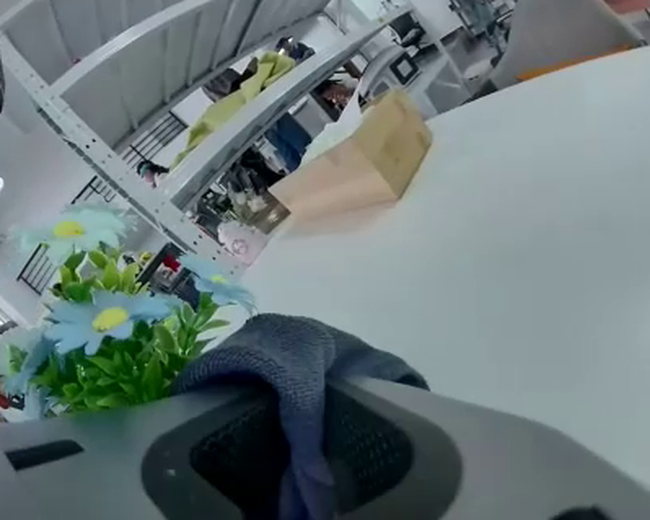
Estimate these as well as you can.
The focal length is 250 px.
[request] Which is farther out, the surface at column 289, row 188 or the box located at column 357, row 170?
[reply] The surface at column 289, row 188 is further.
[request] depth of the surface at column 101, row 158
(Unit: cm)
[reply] Roughly 42.0 cm.
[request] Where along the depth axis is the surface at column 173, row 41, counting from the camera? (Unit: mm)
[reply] Roughly 608 mm.
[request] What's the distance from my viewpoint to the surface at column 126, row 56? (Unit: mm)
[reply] About 465 mm.
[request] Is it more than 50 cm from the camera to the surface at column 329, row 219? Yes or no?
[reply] no
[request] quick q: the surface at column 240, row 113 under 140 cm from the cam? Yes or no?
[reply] yes
